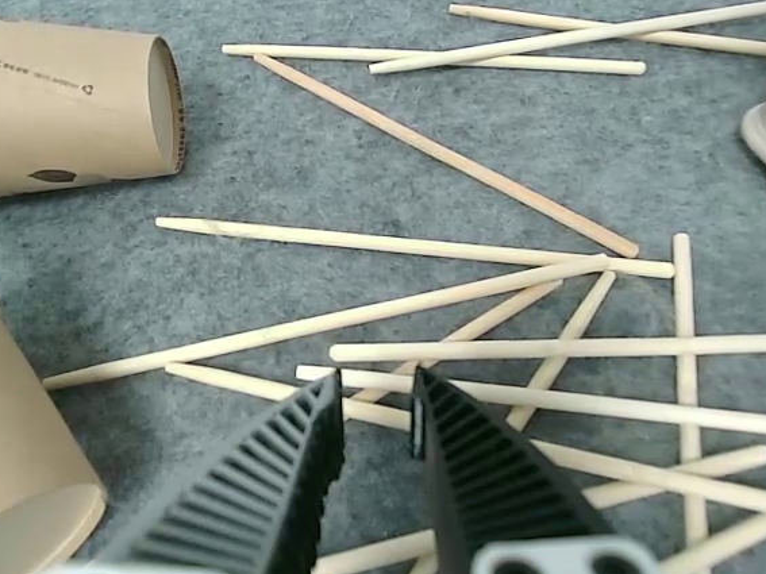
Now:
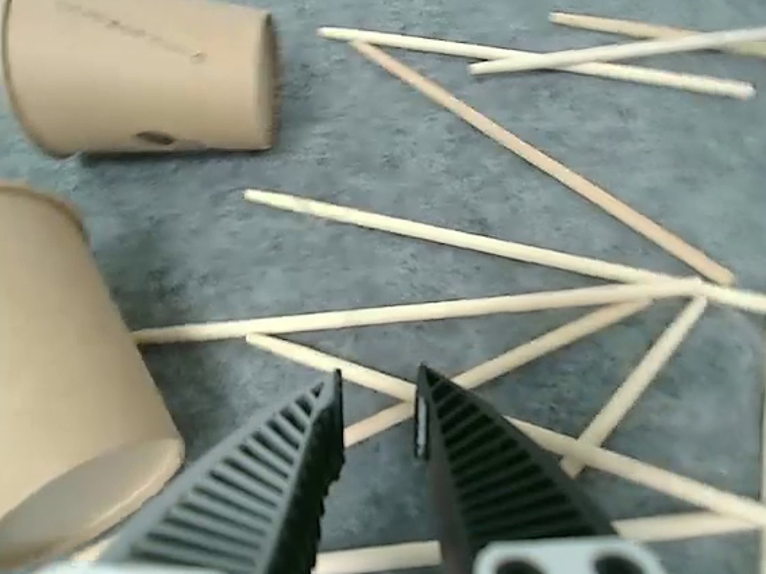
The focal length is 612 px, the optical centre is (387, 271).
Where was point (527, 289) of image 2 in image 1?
[443, 284]
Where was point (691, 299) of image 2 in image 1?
[599, 274]
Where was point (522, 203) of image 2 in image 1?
[432, 200]
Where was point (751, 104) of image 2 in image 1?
[646, 83]
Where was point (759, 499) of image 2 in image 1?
[679, 459]
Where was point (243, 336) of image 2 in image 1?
[163, 367]
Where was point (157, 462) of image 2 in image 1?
[82, 506]
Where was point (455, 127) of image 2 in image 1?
[363, 132]
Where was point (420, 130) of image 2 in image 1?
[328, 138]
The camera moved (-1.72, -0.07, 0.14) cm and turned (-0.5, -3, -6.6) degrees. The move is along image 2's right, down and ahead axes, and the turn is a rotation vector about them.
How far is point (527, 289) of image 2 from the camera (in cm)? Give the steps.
Same point in image 1: (443, 284)
Lens distortion: small
Corrected for the turn = (443, 284) rotated by (0.5, 3, 6.6) degrees = (474, 287)
Parallax in x = 474 - 527 = -53 px
Pixels from centre = 474 - 387 = 87 px
Depth = (focal length * move right - pixels from centre * move ahead) / parallax = (612 * (-1.72) - 87 * 0.14) / (-53) = (-1052.64 - 12.18) / (-53) = -1064.82 / (-53) = 20.1 cm
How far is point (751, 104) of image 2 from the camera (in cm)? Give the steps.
Same point in image 1: (646, 83)
Lens distortion: small
Corrected for the turn = (646, 83) rotated by (0.5, 3, 6.6) degrees = (706, 106)
Parallax in x = 706 - 751 = -45 px
Pixels from centre = 706 - 387 = 319 px
Depth = (focal length * move right - pixels from centre * move ahead) / parallax = (612 * (-1.72) - 319 * 0.14) / (-45) = (-1052.64 - 44.66) / (-45) = -1097.3 / (-45) = 24.4 cm
